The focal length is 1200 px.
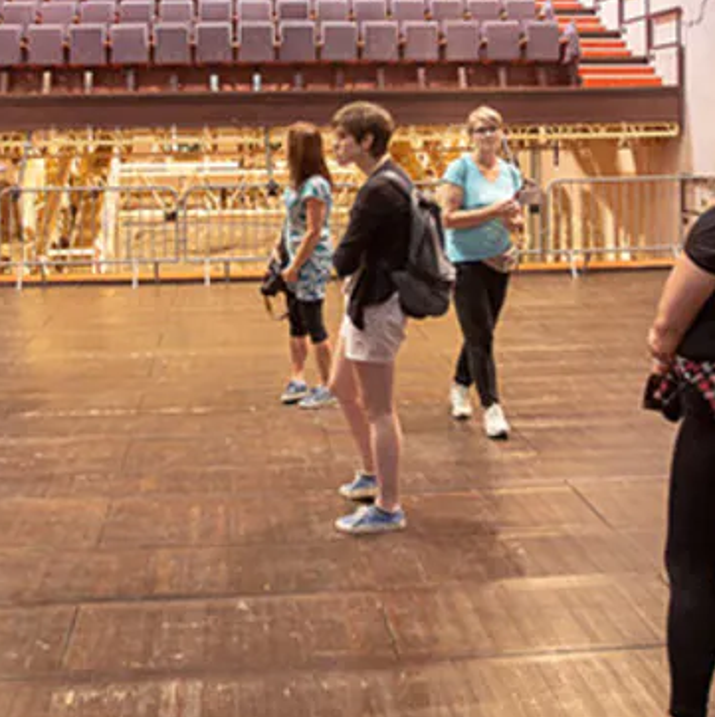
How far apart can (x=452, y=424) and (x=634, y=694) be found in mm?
2827

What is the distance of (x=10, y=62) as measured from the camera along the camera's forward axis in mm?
13607

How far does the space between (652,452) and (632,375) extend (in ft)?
5.49

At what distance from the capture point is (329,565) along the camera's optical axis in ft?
13.0

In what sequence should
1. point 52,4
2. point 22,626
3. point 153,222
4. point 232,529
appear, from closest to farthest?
point 22,626 → point 232,529 → point 153,222 → point 52,4

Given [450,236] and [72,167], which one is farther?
[72,167]

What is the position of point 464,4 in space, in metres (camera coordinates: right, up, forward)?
(1.35, 4.45, 14.87)

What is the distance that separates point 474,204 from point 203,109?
7876mm

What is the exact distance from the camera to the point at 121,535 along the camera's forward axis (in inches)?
169

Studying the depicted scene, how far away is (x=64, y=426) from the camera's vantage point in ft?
19.3

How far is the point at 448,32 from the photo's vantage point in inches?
553

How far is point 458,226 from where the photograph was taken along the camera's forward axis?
5.14m

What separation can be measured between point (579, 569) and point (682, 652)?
4.40 ft

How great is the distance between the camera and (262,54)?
1381 cm

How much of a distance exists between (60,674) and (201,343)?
5019 millimetres

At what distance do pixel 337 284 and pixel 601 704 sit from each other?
8.17 metres

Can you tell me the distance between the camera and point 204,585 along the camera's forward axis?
3816 millimetres

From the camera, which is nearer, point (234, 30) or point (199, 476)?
point (199, 476)

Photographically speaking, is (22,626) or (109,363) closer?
(22,626)

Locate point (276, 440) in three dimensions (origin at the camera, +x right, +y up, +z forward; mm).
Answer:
(-379, -378, 5599)

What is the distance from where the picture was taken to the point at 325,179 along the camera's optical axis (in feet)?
18.5

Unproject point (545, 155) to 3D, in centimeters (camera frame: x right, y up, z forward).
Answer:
(254, 275, 1612)

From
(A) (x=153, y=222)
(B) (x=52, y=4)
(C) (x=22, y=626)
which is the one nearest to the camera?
(C) (x=22, y=626)
